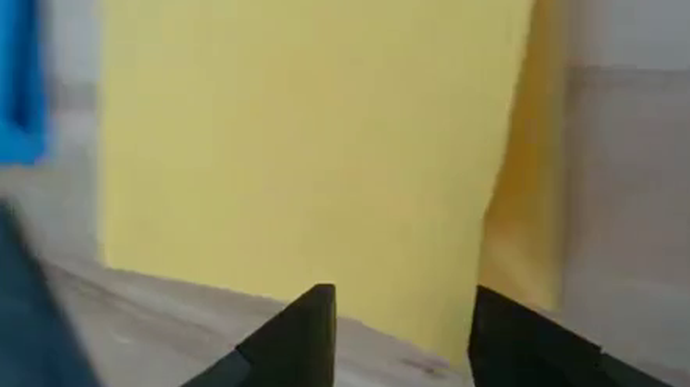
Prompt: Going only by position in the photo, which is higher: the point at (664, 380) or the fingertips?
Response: the fingertips

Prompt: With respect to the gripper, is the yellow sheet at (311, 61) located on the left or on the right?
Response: left

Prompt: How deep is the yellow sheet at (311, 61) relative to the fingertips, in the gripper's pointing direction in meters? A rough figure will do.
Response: 0.09

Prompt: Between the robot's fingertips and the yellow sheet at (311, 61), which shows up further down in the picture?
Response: the robot's fingertips

